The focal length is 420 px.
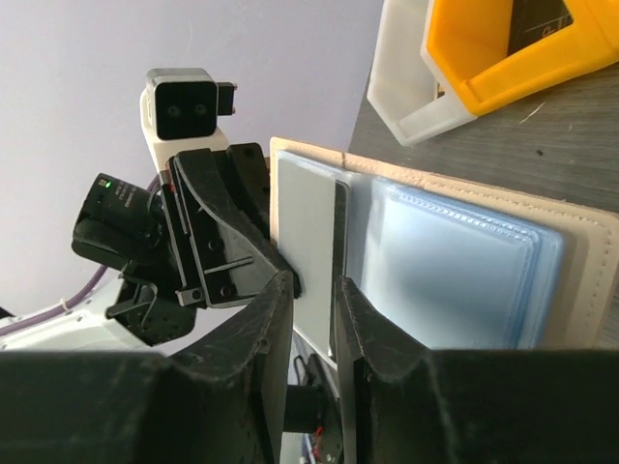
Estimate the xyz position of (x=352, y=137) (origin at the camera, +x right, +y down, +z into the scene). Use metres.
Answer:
(0.074, -0.160, 0.711)

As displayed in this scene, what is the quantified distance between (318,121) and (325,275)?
0.62m

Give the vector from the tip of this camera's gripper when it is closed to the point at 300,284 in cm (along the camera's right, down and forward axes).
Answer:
(-0.6, 0.9, 5.7)

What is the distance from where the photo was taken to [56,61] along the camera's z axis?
0.67 m

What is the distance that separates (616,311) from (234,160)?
9.29 inches

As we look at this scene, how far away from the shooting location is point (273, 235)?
22.3 centimetres

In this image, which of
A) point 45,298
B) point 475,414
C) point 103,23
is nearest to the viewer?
point 475,414

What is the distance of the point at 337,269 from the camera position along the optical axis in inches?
6.97

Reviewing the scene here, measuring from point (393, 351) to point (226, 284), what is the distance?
0.20m

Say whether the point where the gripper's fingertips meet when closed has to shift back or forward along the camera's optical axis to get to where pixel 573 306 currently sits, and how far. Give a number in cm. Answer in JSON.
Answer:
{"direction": "back", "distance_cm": 5.3}

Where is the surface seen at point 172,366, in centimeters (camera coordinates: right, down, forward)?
(-1.3, 1.3, 4.0)

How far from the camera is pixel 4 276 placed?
74.7 centimetres

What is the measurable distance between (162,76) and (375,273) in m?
0.19

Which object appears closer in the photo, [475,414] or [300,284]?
[475,414]

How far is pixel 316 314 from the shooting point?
7.75 inches

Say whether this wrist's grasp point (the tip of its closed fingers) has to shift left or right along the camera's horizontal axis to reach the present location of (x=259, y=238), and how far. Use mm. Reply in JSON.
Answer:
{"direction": "left", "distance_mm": 28}

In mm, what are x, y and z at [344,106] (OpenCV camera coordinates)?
(65, -230, 768)

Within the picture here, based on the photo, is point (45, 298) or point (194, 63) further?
point (45, 298)

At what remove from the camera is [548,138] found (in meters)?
0.28

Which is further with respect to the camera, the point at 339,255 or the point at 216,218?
the point at 216,218

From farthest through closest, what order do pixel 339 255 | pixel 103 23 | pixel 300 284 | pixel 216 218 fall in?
pixel 103 23
pixel 216 218
pixel 300 284
pixel 339 255

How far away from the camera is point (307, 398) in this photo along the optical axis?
56.9 centimetres

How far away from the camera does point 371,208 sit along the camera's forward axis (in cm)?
15.5

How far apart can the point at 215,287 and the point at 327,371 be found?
0.39 m

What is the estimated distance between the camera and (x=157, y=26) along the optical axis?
0.68m

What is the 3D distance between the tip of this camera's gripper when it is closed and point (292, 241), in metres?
0.06

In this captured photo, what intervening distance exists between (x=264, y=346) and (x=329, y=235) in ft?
0.32
